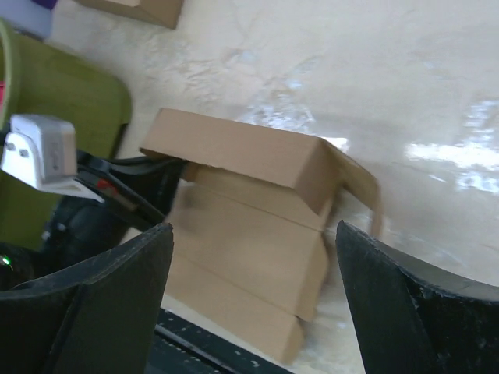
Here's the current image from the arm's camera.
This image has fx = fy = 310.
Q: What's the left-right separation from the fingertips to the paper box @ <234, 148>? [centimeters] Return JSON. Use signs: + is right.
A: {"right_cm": -1.6}
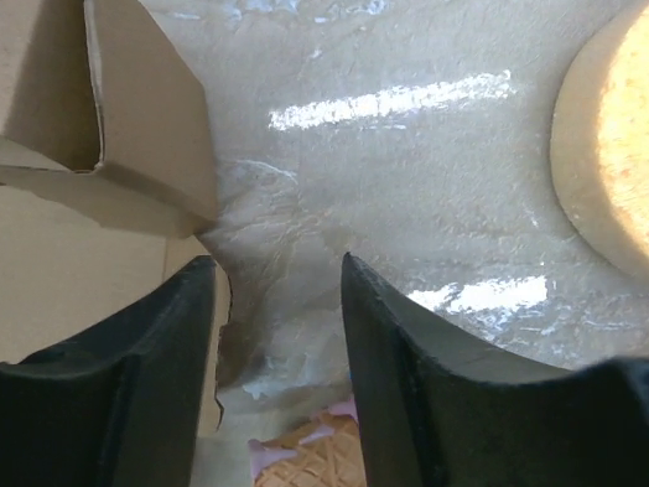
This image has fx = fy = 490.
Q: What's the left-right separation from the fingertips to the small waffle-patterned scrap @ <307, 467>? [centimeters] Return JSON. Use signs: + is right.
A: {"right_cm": 1.1}
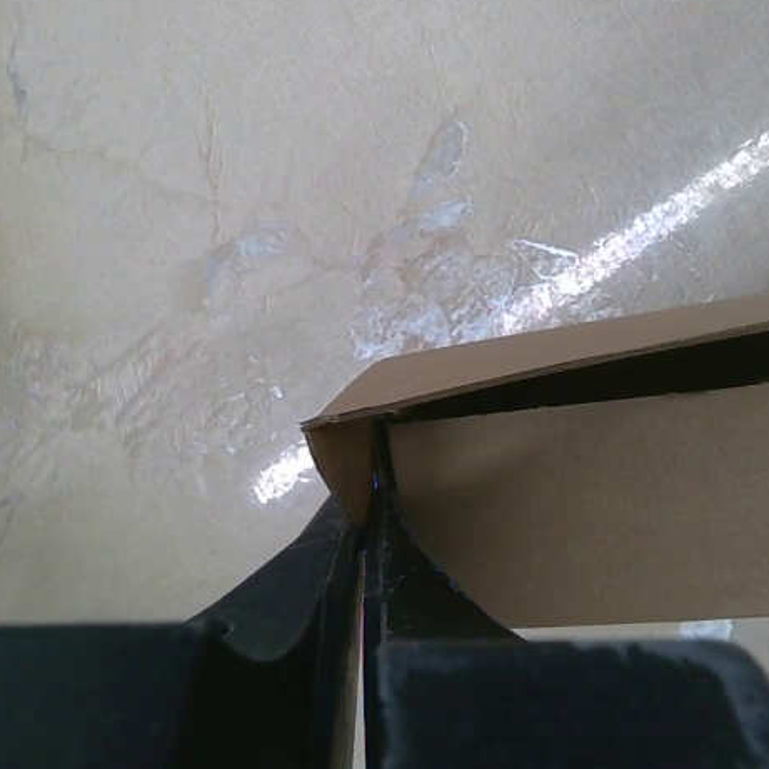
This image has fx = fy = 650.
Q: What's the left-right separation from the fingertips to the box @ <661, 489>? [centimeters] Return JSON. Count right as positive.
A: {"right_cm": 6.4}
